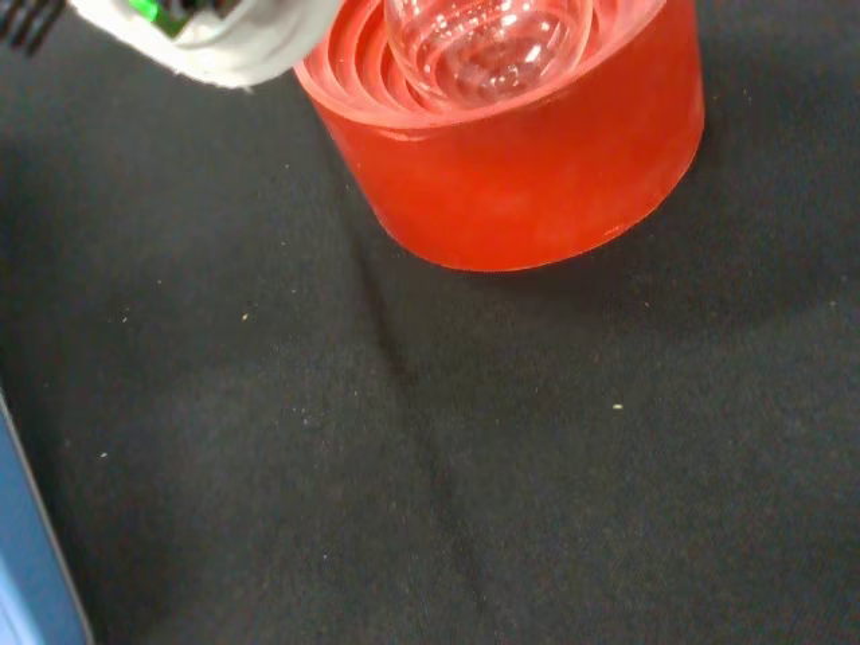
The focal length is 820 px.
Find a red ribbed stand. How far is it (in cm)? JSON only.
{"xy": [520, 182], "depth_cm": 17.9}
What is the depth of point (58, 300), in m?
0.253
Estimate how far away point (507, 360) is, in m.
0.189
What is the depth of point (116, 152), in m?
0.288
